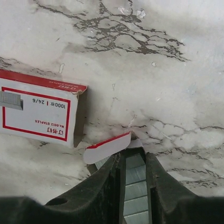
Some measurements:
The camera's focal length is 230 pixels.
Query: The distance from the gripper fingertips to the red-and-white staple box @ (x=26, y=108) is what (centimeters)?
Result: 7.4 centimeters
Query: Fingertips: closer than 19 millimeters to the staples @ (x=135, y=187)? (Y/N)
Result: N
